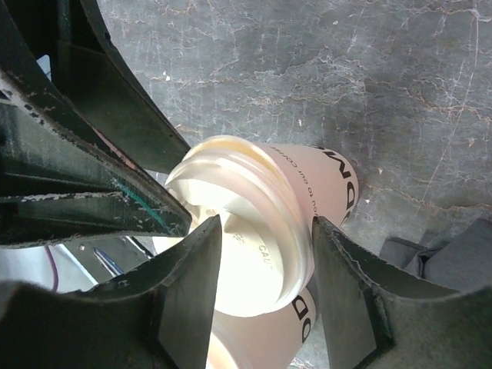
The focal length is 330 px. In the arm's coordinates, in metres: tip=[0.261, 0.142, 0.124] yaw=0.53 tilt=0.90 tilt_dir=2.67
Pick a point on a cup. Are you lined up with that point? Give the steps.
Cup: at (267, 184)
Spot straight below the gripper: (266, 222)
Offset right in the image ~ 0.005 m
Offset up in the image ~ 0.018 m
Image right, in the arm's axes = (cos(yaw), sin(yaw)) = (cos(0.53), sin(0.53)) = (0.863, 0.506)
Image up, in the arm's axes = (-sin(yaw), cos(yaw)) = (-0.506, 0.863)
Move = offset right * image right + offset up * image up = 0.005 * (0.863, 0.506) + 0.018 * (-0.506, 0.863) = (-0.005, 0.018) m
Target = tip + move = (0.261, 0.142) + (-0.005, 0.018) = (0.256, 0.160) m
Distance to move = sqrt((-0.005)**2 + 0.018**2) = 0.019 m
Lined up (within 0.02 m)? 0.019 < 0.02, so yes
